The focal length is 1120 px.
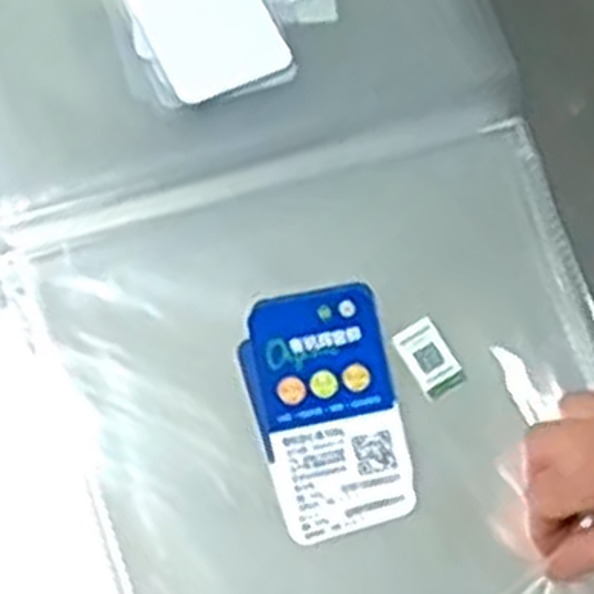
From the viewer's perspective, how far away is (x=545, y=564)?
0.498 metres

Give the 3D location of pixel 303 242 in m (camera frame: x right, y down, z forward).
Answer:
(0.003, -0.026, 0.544)

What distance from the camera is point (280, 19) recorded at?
1.877 ft

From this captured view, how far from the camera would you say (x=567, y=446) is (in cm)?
48.3

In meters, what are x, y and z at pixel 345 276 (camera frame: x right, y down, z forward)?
(0.023, -0.010, 0.541)

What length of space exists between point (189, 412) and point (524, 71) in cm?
23.9

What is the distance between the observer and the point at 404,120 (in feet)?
1.837

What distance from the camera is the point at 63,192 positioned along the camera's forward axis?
541mm

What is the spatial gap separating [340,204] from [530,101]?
109 millimetres

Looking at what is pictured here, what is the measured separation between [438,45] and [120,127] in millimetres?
163

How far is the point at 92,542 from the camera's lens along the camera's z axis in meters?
0.494

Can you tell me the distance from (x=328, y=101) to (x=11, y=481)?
238 millimetres

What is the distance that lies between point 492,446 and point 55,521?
20.4 cm

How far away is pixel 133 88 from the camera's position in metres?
0.557

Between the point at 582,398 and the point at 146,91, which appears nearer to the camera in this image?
the point at 582,398

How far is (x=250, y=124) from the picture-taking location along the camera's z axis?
556 mm

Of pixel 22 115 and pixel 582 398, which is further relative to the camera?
pixel 22 115

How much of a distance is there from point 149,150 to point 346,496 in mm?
191

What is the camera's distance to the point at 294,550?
1.644 feet

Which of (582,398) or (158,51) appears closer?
(582,398)

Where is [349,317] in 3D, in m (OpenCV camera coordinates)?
(0.025, 0.010, 0.533)
